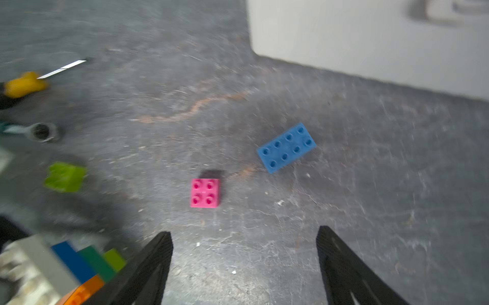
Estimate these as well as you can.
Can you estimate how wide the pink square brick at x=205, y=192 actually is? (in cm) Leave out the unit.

3.4

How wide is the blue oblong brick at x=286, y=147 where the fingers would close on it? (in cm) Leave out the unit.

3.3

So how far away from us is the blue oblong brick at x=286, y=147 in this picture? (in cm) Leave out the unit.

20.5

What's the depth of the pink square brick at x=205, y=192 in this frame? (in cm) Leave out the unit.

20.4

